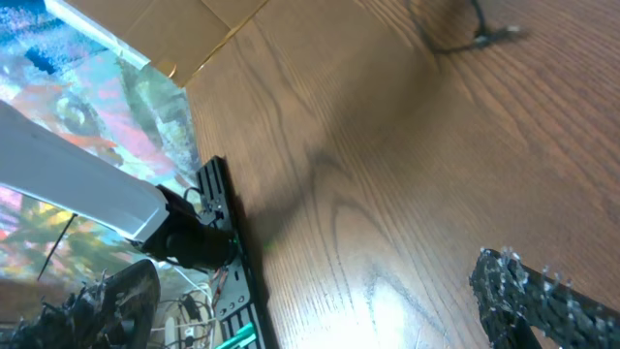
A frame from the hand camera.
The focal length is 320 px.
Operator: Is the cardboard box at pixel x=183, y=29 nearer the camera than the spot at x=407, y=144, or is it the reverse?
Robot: spot at x=407, y=144
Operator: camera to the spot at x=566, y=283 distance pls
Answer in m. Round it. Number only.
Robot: 0.28
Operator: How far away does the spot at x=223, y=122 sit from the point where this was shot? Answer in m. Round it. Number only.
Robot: 0.69
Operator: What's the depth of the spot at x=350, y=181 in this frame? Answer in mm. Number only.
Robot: 447
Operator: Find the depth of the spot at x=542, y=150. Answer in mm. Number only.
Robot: 328
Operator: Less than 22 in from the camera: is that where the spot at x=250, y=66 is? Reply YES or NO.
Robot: NO
